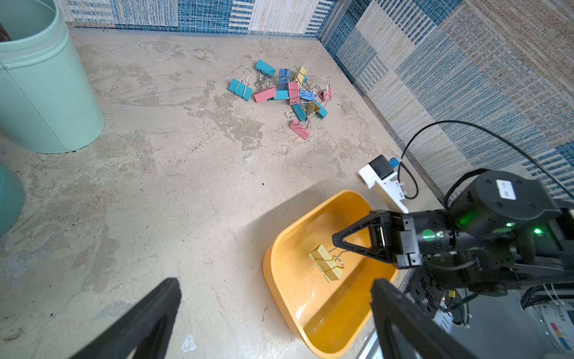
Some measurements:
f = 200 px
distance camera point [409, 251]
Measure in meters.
0.257
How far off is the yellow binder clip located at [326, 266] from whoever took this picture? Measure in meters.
0.327
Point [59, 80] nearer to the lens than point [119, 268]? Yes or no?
Yes.
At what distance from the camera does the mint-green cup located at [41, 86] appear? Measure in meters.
0.206
